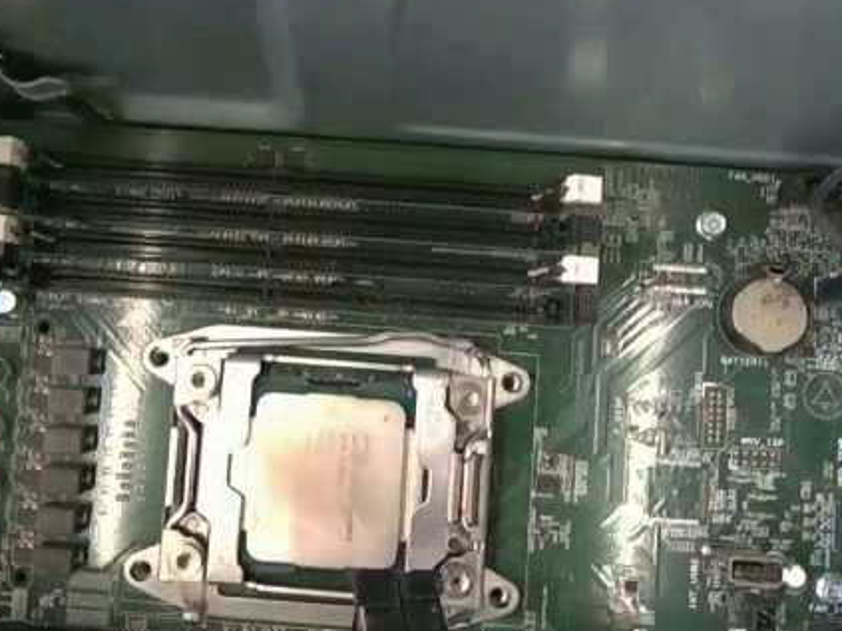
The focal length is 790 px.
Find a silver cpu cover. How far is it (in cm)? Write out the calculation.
Pixel: (305, 474)
Endpoints: (168, 470), (488, 485)
Size in pixels = sqrt((488 - 168)**2 + (485 - 470)**2) = 320 px
True size ~ 8.3 cm
Distance from the camera = focal length * true size / size in pixels = 790 * 8.3 / 320 = 20.5 cm
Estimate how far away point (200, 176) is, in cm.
21.4
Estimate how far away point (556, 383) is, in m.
0.211
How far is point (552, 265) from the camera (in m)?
0.203
